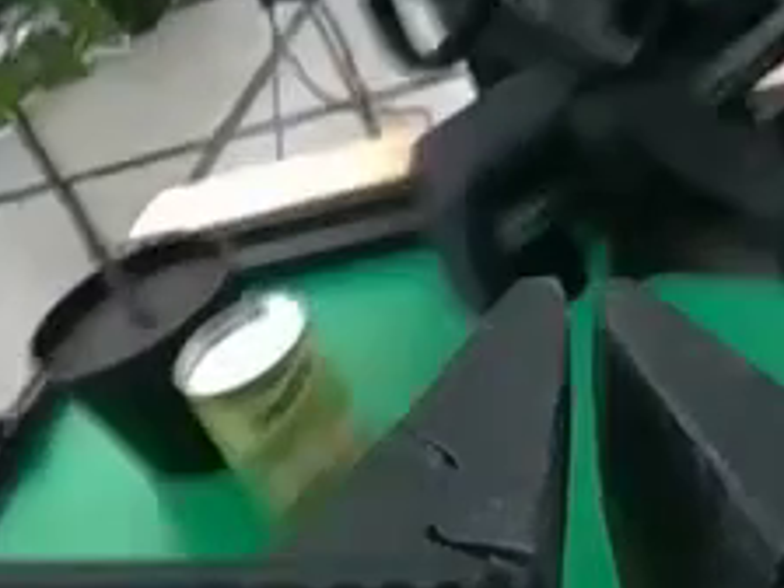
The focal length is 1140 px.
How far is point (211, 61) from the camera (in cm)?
401.7
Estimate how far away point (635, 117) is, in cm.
27.2
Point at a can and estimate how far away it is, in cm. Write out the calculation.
Pixel: (260, 383)
Edge pixels: (216, 439), (326, 365)
Apparent size = √((326 − 216)² + (439 − 365)²) = 133 px
Real size ≈ 6.2 cm
Distance = focal length × real size ÷ apparent size = 1140 × 6.2 ÷ 133 = 53.1 cm
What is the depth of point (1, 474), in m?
0.70
